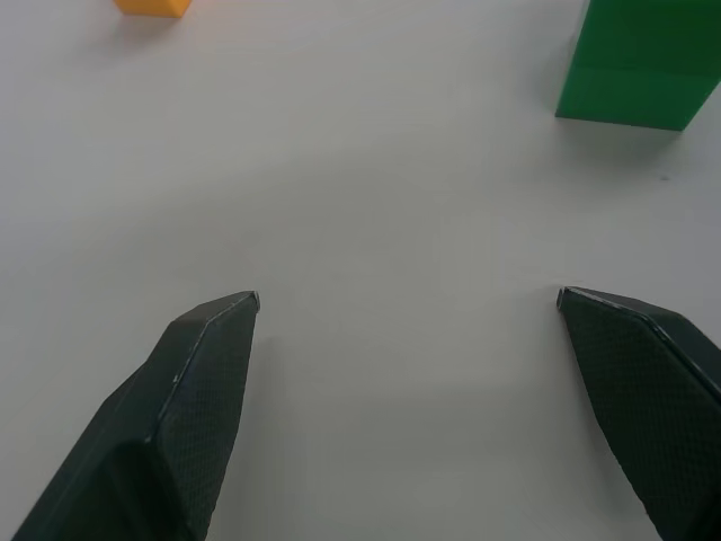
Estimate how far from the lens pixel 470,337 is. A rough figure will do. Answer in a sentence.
The range from the camera to pixel 470,337 is 10 cm.
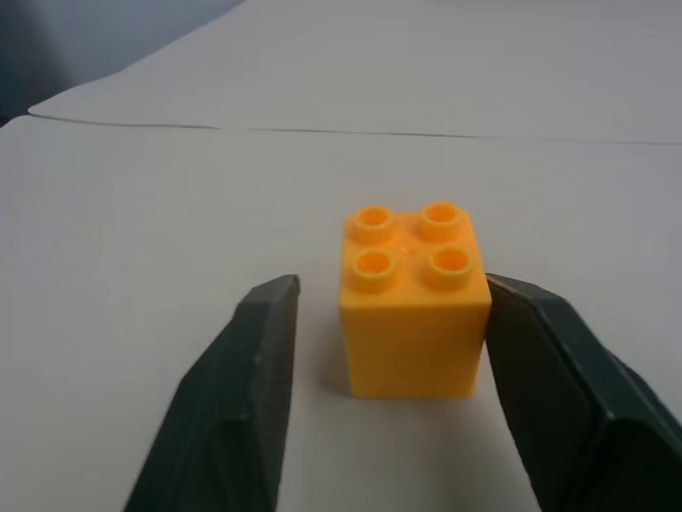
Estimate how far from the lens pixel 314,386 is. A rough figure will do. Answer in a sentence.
The range from the camera to pixel 314,386 is 11 cm.
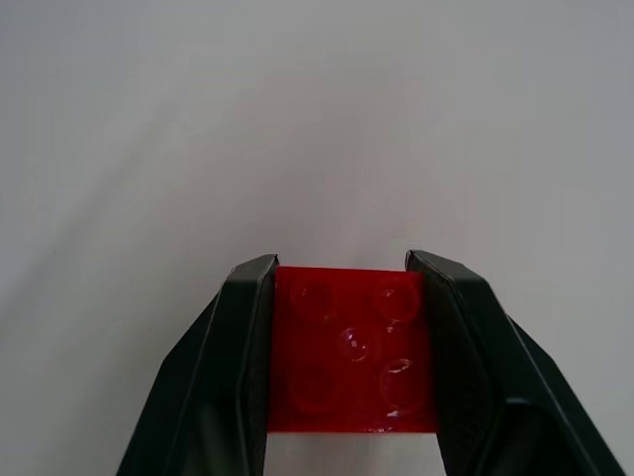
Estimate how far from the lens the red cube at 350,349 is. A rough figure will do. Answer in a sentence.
The range from the camera to the red cube at 350,349 is 8 cm.
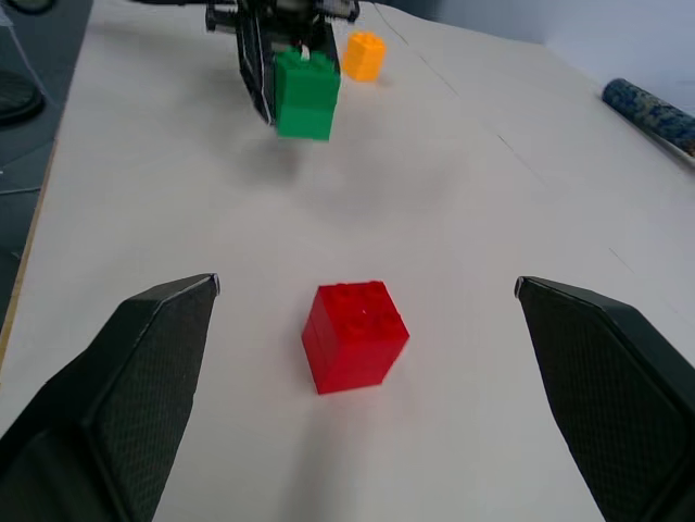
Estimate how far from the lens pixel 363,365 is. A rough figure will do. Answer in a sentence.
The range from the camera to pixel 363,365 is 18 cm.
